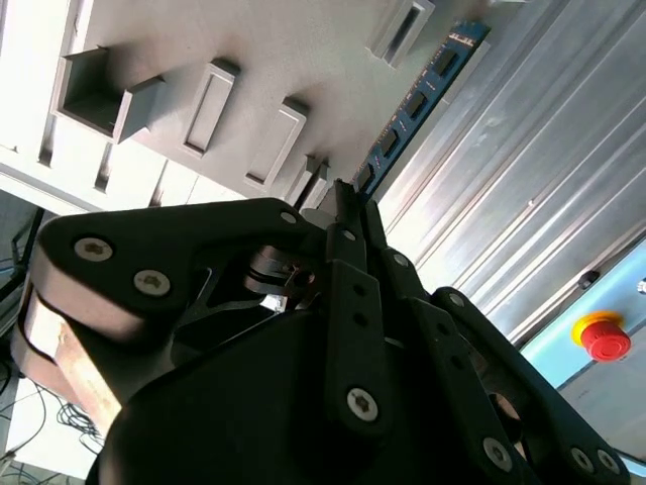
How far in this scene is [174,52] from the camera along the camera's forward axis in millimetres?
233

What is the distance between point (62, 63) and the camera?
0.204 metres

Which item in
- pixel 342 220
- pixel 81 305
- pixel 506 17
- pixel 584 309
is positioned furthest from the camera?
pixel 584 309

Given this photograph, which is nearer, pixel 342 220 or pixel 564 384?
pixel 342 220

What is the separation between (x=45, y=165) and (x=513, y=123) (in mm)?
321

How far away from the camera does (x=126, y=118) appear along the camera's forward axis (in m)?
0.219

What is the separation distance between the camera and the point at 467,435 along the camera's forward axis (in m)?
0.069

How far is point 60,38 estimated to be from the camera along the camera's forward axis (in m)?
0.237

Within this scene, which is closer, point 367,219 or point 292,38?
point 367,219

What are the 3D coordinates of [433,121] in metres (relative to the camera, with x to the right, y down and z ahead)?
(0.068, -0.072, 0.244)

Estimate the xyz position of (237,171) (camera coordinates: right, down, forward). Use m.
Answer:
(-0.057, -0.046, 0.270)

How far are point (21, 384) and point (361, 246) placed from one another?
189.6 cm

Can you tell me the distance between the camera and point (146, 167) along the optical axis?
0.917 ft

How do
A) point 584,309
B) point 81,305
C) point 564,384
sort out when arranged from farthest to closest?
point 564,384, point 584,309, point 81,305

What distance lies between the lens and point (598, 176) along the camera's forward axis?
0.271 meters

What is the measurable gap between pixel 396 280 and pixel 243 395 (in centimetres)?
6.4

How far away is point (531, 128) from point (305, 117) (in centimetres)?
14.6

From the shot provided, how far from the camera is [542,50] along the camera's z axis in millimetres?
232

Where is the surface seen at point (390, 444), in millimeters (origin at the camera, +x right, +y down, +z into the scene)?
(12, 36, 69)

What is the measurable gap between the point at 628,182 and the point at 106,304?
326mm

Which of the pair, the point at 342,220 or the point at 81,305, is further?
the point at 342,220

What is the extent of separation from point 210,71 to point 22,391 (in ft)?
6.014

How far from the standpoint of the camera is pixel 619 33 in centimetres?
22.6
